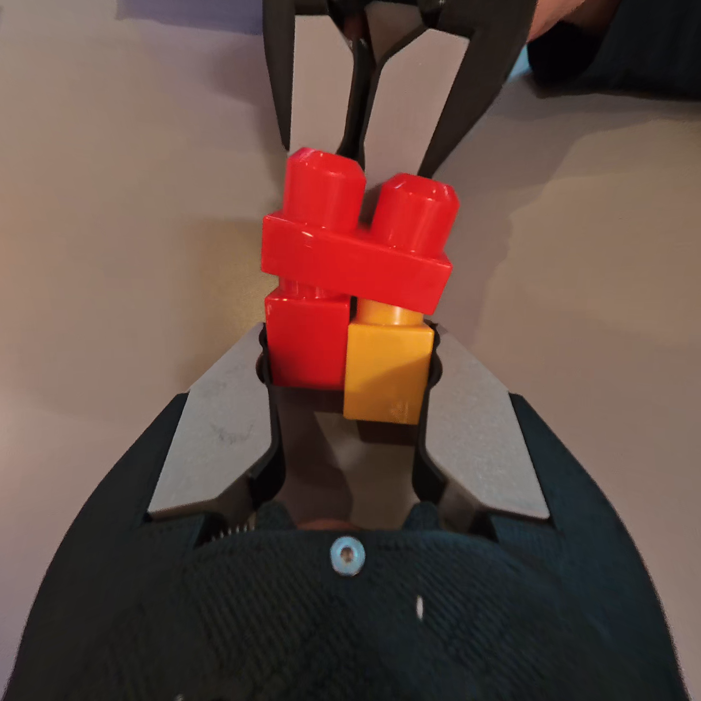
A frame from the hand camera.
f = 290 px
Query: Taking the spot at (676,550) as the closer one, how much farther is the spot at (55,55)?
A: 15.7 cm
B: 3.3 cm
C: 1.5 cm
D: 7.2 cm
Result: D
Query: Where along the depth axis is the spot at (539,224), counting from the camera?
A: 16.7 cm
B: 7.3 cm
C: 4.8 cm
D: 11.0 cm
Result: A
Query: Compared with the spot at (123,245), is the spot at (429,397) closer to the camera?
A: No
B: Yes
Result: B
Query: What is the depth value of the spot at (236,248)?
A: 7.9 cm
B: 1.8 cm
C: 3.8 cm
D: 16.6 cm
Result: D
